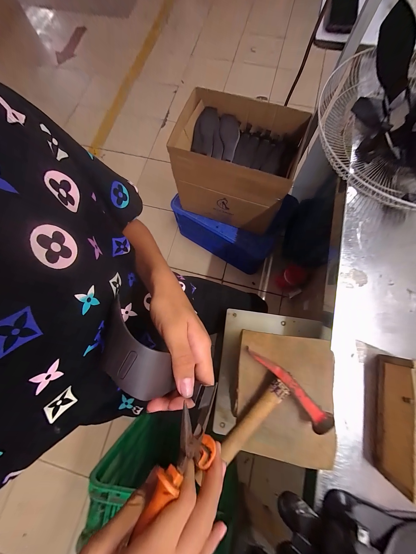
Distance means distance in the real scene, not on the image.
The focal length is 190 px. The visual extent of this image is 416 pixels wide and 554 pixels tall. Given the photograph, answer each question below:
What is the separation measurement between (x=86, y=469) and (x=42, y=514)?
29.6cm

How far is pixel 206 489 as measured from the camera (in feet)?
0.587

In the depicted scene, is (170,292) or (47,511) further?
(47,511)

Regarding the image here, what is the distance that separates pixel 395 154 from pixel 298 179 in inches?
30.02

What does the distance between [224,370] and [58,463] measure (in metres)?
1.285

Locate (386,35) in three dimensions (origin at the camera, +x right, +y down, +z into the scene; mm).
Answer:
(412, -559, 434)

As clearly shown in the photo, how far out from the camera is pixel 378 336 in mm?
351

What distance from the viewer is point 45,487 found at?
105.6 centimetres

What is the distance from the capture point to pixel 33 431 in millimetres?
195

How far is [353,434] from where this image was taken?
0.324 m

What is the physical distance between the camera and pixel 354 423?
1.078ft

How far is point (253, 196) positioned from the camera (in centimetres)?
68.8

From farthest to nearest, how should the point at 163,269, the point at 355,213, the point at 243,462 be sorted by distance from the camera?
1. the point at 243,462
2. the point at 355,213
3. the point at 163,269

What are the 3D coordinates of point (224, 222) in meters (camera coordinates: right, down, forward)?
(0.083, -0.276, 0.952)

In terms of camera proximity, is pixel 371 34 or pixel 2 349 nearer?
pixel 2 349

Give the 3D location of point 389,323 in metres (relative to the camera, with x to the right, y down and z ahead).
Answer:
(0.344, 0.087, 0.356)

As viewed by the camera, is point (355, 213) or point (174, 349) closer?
point (174, 349)

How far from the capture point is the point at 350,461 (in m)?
0.311

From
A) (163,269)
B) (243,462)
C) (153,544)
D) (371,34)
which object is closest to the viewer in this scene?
(153,544)

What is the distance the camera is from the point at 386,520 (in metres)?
0.277

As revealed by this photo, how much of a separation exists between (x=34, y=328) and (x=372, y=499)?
1.704 feet

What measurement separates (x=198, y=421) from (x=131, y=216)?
304 millimetres

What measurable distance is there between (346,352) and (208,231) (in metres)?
0.790
